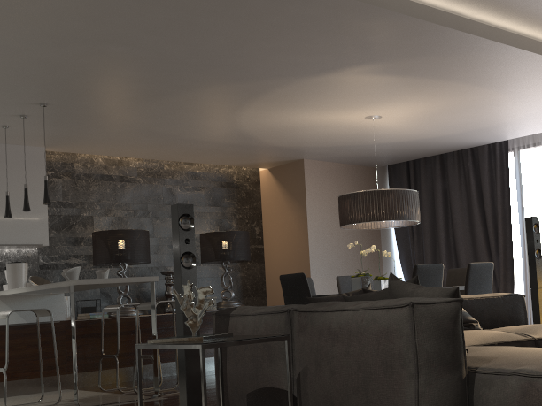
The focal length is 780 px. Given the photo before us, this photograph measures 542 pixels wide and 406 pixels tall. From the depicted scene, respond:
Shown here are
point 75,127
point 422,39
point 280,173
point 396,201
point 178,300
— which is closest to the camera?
point 178,300

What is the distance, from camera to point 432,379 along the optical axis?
2.93 meters

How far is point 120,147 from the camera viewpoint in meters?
8.88

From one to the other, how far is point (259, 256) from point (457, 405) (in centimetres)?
759

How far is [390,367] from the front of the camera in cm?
304

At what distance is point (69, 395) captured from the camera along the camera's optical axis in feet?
24.6

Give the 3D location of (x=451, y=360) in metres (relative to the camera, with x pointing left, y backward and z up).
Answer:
(-0.70, -2.97, -0.62)

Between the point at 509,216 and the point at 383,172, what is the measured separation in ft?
6.83

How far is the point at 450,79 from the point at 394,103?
0.88m

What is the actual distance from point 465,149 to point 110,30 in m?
5.82

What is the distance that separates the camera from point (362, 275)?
7344mm

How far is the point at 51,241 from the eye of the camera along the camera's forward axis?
29.6 ft

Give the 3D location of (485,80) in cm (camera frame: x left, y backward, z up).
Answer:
(-183, -654, 106)

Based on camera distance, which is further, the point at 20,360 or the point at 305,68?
the point at 20,360

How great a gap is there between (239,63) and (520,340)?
291 centimetres

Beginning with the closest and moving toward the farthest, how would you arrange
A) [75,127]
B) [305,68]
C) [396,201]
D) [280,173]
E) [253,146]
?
[305,68], [396,201], [75,127], [253,146], [280,173]

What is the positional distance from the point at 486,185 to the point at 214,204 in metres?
3.46

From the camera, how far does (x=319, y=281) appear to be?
9807 millimetres

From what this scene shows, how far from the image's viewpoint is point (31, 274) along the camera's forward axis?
8.83m

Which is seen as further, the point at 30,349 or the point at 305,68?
the point at 30,349

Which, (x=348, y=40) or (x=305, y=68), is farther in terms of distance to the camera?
(x=305, y=68)

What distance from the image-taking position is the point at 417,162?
10.6 metres

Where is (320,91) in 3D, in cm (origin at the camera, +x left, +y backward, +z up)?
(-43, -679, 96)
